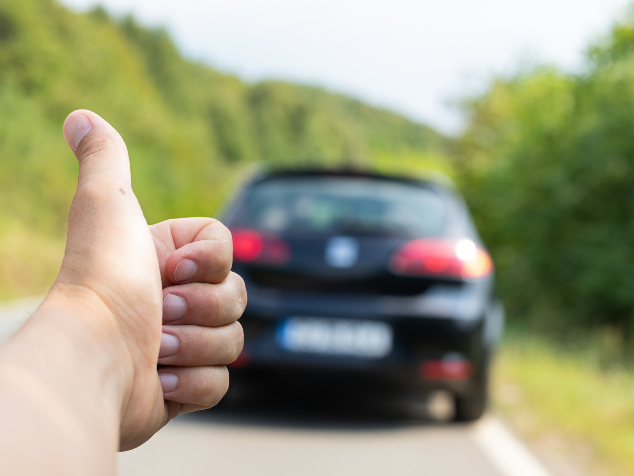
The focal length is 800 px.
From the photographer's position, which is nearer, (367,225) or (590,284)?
(367,225)

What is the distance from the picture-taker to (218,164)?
52799 mm

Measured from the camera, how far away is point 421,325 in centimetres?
447

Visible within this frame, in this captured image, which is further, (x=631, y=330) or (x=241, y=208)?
(x=631, y=330)

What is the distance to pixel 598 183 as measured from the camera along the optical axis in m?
9.52

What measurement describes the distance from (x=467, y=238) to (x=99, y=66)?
30307 mm

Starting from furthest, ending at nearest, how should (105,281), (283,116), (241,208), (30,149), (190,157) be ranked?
(283,116) > (190,157) > (30,149) > (241,208) > (105,281)

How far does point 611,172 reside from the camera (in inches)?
362

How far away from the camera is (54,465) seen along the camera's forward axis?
0.58 meters

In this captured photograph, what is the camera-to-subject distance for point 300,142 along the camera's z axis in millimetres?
74504

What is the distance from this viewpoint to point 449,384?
14.9 ft

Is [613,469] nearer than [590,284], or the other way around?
[613,469]

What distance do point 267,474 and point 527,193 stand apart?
7.98 metres

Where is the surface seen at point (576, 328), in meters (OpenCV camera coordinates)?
(3.33, 1.15, 10.31)

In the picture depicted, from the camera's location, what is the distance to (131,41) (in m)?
45.0

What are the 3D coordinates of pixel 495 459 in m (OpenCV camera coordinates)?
(0.93, 1.16, 4.20)

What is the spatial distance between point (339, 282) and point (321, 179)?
0.70m

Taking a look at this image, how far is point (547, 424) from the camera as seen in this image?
5.05 metres

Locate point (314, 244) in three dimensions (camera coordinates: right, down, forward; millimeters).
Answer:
(-12, 38, 4590)

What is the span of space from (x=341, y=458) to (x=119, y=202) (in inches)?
134

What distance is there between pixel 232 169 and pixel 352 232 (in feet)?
163

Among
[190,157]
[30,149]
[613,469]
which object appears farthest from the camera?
[190,157]

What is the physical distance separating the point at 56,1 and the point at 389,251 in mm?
32465
